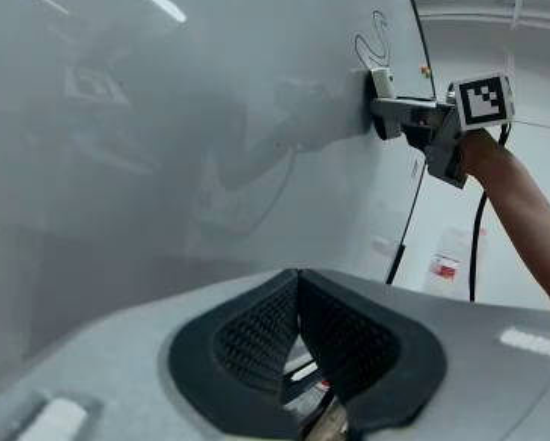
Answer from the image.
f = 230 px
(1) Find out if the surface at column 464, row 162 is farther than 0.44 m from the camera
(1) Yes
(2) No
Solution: (2)
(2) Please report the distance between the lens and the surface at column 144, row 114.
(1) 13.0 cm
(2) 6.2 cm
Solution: (1)
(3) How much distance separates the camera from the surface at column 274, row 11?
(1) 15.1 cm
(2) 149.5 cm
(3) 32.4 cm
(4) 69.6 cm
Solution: (1)
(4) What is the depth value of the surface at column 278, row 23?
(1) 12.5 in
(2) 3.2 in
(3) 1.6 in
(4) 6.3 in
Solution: (4)
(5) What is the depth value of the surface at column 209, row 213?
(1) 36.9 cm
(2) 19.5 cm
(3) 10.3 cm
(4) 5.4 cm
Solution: (2)
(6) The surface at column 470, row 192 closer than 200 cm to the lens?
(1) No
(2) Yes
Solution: (2)
